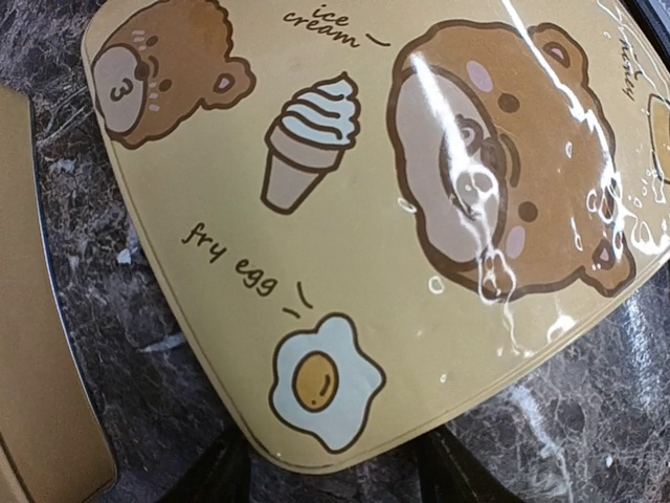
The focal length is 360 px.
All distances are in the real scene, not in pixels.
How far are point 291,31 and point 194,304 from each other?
79mm

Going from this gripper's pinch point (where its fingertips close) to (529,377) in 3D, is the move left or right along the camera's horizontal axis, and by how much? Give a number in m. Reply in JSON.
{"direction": "right", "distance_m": 0.058}

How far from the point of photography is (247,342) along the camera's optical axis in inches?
3.44

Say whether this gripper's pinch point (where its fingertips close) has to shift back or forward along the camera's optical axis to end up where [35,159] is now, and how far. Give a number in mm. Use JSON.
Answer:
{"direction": "forward", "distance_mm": 17}

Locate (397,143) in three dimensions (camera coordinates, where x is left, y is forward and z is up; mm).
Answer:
(-17, 84, 27)

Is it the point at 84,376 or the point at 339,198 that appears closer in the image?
the point at 339,198

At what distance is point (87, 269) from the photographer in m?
0.107

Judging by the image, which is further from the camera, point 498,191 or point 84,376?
point 84,376

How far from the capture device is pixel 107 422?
0.105 m

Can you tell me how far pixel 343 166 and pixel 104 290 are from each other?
0.292 feet

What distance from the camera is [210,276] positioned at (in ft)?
0.290

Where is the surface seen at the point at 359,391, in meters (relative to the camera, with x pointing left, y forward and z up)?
(-0.008, 0.084, -0.034)

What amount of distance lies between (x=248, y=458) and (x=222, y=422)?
0.095 ft

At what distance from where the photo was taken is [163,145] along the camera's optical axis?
0.091 meters

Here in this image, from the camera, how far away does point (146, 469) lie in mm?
103

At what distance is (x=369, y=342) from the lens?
8.5cm

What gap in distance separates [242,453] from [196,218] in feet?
0.196

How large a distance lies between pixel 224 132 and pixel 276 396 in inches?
2.75

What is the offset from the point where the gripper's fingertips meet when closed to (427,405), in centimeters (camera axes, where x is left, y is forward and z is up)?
(-2.3, -0.9, 1.5)

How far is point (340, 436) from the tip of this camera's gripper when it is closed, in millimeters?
10

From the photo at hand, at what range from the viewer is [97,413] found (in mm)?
105

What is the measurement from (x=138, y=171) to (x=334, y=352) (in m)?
0.073

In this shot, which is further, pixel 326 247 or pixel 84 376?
pixel 84 376

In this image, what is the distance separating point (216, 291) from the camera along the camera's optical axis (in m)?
0.088

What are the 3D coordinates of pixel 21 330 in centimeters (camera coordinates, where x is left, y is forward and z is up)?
(9.9, 8.5, -2.5)
